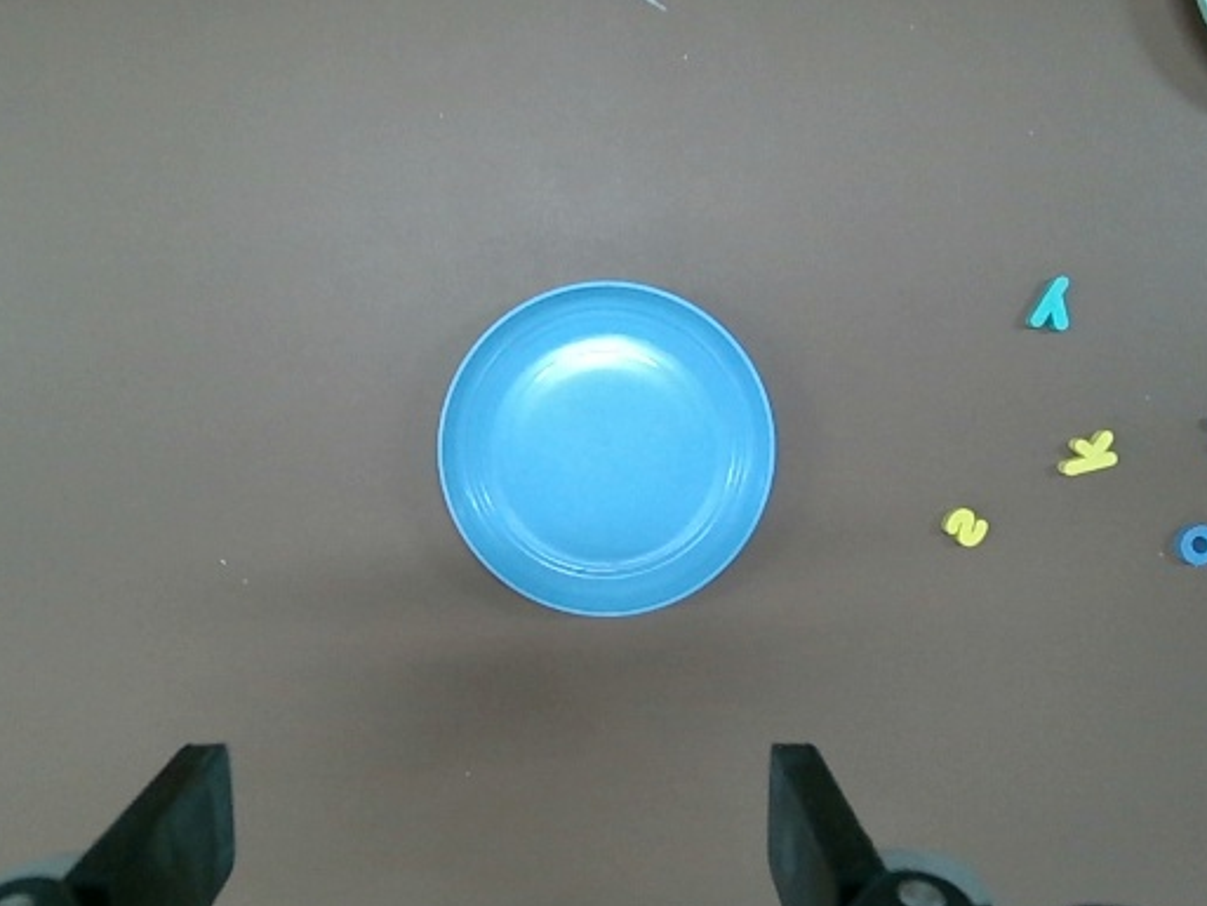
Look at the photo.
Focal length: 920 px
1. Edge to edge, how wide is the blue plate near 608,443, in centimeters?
Width-wise, the blue plate near 608,443 comes in at 19.6 centimeters.
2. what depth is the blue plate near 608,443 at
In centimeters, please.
The blue plate near 608,443 is at a depth of 55.2 centimeters.
